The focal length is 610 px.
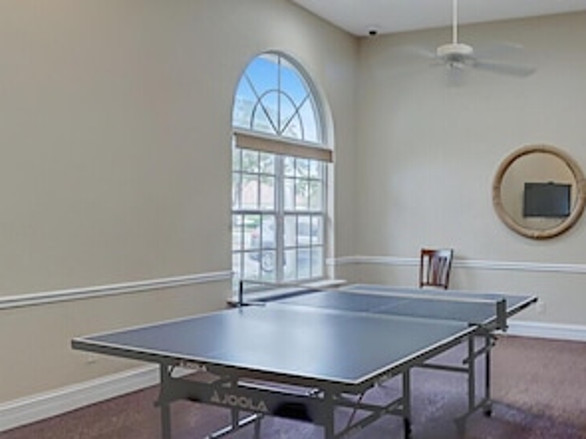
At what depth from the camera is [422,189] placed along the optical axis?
6.74 meters

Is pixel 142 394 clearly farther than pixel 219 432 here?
Yes

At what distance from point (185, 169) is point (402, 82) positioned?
3.01 metres

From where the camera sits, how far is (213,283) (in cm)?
523

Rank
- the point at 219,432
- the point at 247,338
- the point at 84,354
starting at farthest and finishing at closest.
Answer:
the point at 84,354 > the point at 219,432 > the point at 247,338

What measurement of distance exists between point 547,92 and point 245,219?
3.28 meters

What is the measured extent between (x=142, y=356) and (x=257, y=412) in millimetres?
507

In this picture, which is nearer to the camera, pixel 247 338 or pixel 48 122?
pixel 247 338

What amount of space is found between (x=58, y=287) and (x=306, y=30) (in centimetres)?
356

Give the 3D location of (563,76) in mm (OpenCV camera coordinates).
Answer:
(2741, -1457, 5875)

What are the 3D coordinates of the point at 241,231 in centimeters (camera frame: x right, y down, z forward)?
(-43, 11, 567)

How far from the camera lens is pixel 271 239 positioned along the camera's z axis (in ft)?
19.8

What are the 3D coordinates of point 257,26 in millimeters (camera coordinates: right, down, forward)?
(-291, -1732, 5649)

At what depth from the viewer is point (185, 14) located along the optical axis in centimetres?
496

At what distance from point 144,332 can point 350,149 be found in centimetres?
444

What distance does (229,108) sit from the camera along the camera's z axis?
17.5 feet

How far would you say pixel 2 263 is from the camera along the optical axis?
3.88m

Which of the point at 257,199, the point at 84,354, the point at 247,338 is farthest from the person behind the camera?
the point at 257,199

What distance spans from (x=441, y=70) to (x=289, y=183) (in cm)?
213

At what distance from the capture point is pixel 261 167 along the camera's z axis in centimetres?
590

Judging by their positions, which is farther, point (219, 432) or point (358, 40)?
point (358, 40)

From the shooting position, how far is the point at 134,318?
15.1 ft

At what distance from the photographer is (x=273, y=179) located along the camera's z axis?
606 cm
